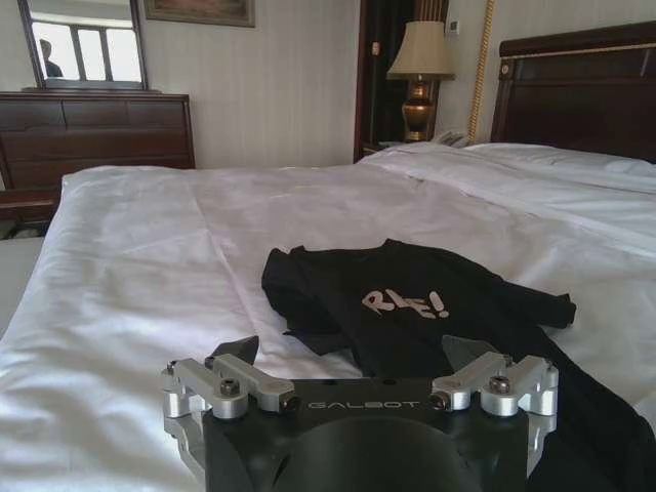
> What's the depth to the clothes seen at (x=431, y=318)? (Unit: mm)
I'd say 564 mm.
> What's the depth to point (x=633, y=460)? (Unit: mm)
I'd say 334 mm.
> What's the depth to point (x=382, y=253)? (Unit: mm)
I'd say 744 mm.
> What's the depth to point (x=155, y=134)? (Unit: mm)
I'd say 2767 mm.
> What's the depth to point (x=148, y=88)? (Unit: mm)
I'd say 3046 mm.
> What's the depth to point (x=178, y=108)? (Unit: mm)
I'd say 2773 mm.
